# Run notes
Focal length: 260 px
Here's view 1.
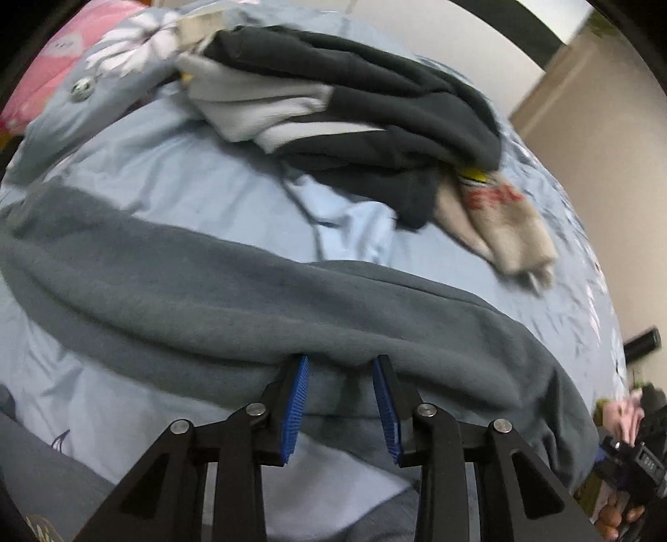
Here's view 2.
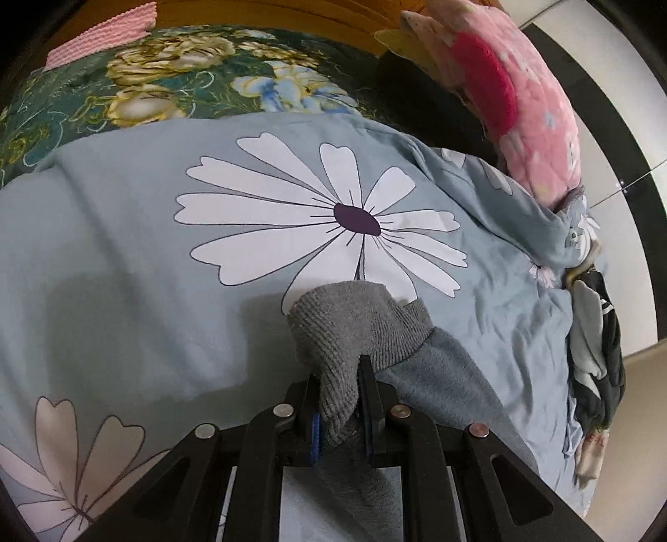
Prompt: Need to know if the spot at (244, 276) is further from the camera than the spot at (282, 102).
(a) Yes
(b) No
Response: b

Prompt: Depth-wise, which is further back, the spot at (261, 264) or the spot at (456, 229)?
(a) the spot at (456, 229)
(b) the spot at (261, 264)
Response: a

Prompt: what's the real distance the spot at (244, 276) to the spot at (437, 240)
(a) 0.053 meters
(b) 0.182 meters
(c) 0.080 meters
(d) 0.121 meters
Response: b

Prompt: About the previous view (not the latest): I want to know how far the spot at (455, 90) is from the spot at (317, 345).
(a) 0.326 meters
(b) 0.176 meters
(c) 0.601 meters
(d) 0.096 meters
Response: a

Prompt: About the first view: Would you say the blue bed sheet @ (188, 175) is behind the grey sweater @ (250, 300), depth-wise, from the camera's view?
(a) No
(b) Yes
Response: b

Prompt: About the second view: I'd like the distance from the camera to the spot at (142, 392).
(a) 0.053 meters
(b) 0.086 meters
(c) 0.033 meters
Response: b

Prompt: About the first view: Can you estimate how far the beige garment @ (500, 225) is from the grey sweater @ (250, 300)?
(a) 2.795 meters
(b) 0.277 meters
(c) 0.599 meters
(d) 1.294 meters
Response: b

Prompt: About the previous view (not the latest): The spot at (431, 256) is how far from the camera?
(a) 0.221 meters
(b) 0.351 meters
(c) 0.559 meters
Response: a

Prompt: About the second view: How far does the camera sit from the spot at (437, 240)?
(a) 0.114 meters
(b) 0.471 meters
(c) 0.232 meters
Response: c

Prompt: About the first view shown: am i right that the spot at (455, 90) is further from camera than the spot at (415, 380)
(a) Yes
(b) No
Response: a

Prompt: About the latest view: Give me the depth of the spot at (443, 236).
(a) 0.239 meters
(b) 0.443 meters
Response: a

